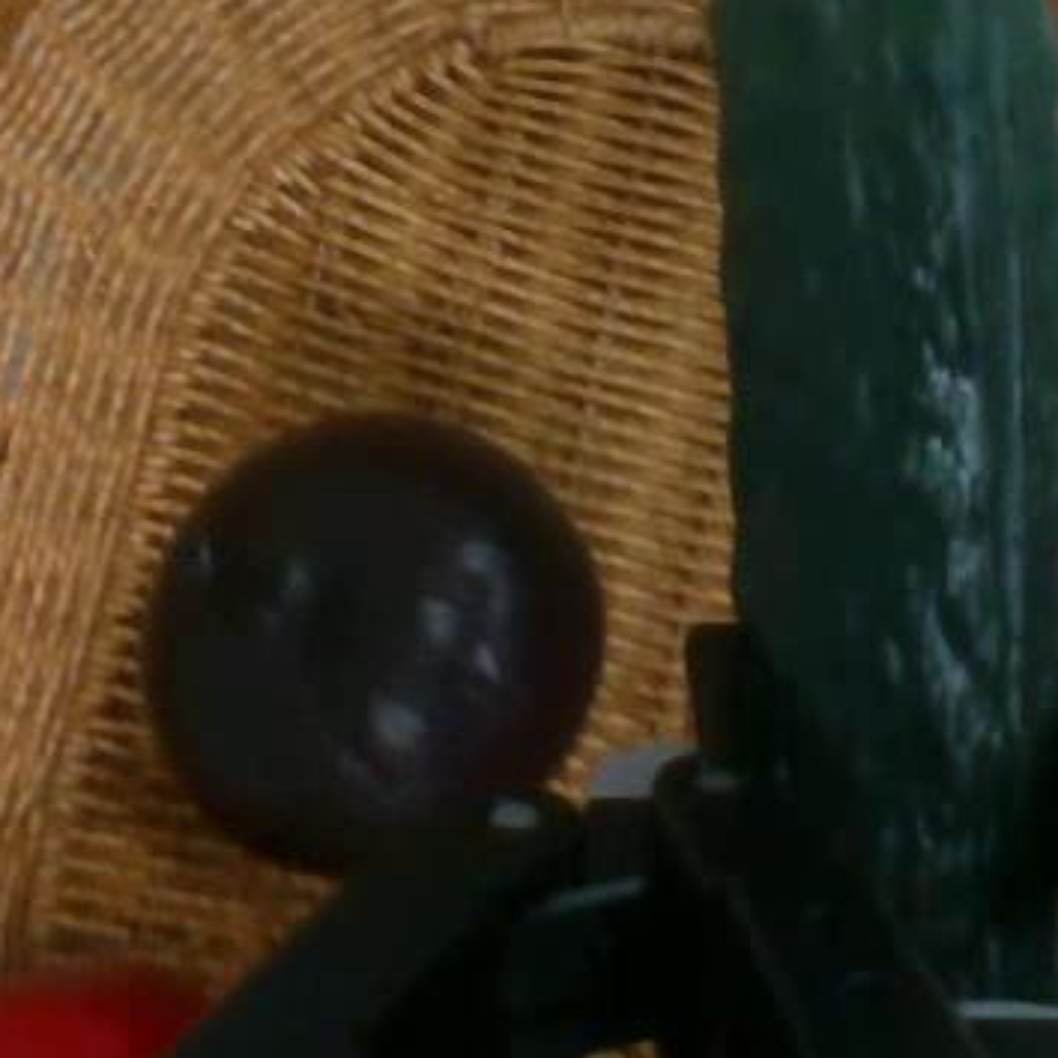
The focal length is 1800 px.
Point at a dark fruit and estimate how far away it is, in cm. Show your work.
Position in the image: (378, 635)
Opposite edges: (156, 737), (573, 529)
Size in the image = √((573 - 156)² + (737 - 529)²) = 466 px
Real size ≈ 7.9 cm
Depth = focal length · real size / size in the image = 1800 · 7.9 / 466 = 30.5 cm
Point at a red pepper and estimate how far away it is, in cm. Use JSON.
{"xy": [25, 1050], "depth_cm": 28.4}
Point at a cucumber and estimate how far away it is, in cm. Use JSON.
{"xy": [910, 339], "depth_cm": 15.2}
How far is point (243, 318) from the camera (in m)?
0.379
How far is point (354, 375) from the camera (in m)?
0.374
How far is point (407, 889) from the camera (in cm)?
12.4
